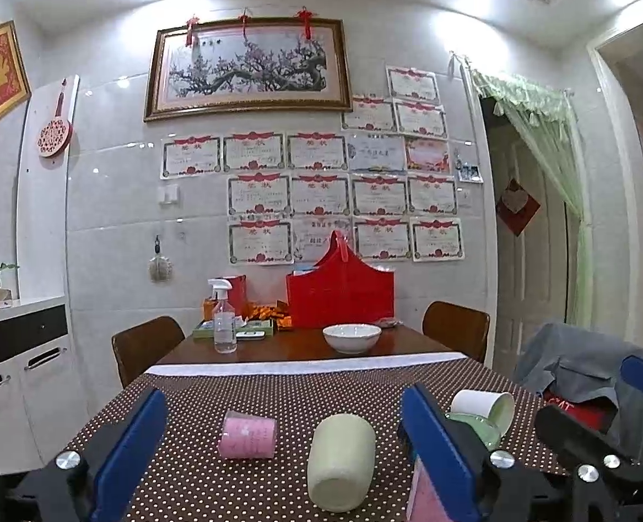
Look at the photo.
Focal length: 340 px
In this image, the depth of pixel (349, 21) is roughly 1.53 metres.
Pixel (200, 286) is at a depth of 1.42 metres.
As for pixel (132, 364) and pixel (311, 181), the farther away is pixel (311, 181).
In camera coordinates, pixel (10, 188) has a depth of 1.19 metres.
